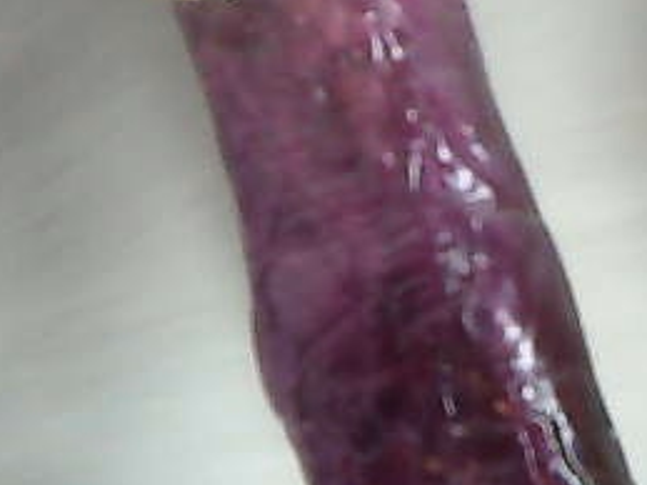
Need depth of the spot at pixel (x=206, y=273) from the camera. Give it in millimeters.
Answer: About 259 millimeters.
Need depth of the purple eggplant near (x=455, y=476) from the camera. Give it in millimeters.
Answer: About 114 millimeters.
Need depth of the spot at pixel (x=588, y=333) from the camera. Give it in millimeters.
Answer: About 274 millimeters.
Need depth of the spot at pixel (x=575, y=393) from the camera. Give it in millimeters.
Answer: About 116 millimeters.
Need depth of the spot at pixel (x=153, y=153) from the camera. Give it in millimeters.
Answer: About 260 millimeters.
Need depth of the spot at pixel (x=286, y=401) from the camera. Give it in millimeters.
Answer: About 125 millimeters.
